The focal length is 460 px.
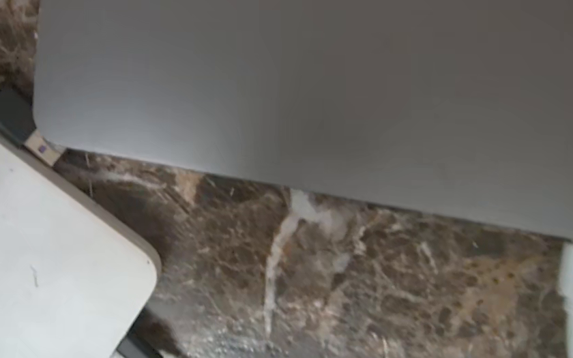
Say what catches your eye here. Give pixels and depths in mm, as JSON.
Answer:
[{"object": "grey laptop", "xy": [423, 5], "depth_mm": 143}]

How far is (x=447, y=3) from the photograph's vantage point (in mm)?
143

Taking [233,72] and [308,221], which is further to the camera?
[308,221]

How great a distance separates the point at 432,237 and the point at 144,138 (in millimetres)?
101

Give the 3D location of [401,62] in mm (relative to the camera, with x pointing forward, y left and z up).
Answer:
(145, -31, 31)

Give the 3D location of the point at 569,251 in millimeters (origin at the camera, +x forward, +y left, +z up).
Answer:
(160, -83, -21)

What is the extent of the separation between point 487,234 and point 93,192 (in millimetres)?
136

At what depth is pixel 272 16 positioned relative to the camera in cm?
14.1

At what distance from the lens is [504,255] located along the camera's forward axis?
17.0 cm

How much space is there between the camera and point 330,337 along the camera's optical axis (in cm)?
17.2

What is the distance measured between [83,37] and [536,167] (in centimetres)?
14.1

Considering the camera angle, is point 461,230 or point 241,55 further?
point 461,230

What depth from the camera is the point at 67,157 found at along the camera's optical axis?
158 millimetres

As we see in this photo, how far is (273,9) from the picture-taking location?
141 millimetres

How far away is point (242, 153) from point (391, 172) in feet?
0.149

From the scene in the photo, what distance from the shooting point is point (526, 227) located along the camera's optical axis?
155 mm

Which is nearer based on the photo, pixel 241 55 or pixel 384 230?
pixel 241 55

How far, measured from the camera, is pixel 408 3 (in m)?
0.143
